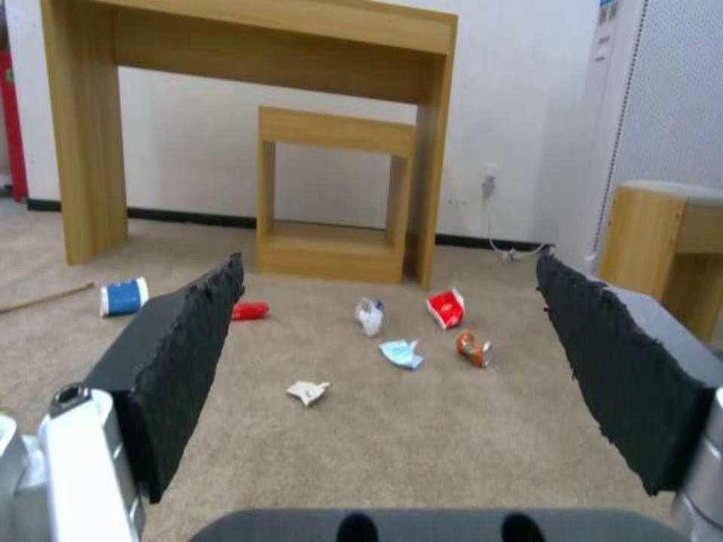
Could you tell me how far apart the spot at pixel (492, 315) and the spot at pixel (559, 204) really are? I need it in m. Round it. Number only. 1.1
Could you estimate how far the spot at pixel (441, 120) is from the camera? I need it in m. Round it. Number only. 1.3
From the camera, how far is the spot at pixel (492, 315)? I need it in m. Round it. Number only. 1.3
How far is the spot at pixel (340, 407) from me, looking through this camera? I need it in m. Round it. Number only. 0.8
